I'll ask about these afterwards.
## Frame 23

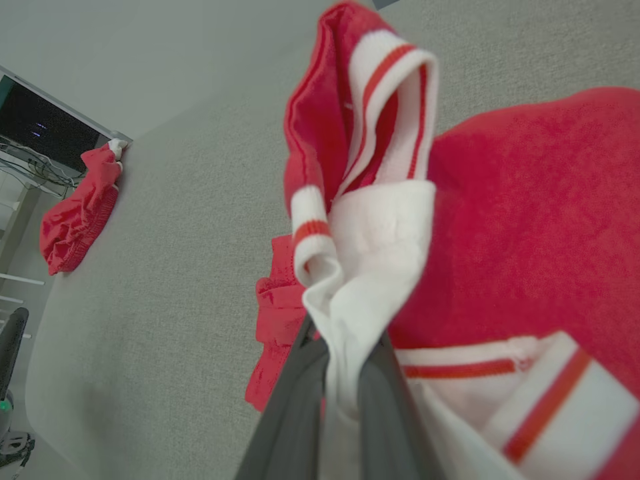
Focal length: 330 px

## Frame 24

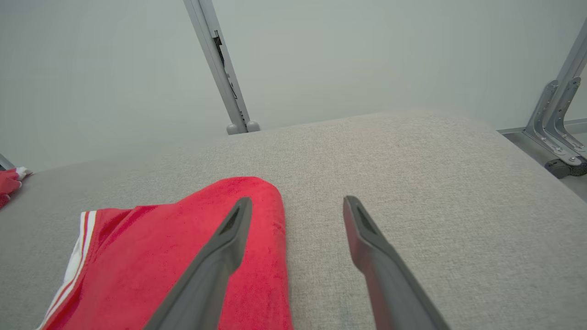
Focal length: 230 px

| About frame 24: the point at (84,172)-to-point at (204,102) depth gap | 28.0 cm |
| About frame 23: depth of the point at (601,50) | 16.6 cm |
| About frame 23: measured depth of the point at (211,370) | 22.0 cm |
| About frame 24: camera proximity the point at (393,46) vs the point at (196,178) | The point at (196,178) |
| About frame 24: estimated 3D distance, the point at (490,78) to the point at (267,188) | 81.7 cm |
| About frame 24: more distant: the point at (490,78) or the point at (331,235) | The point at (490,78) |
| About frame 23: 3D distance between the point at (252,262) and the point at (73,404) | 27.3 cm |
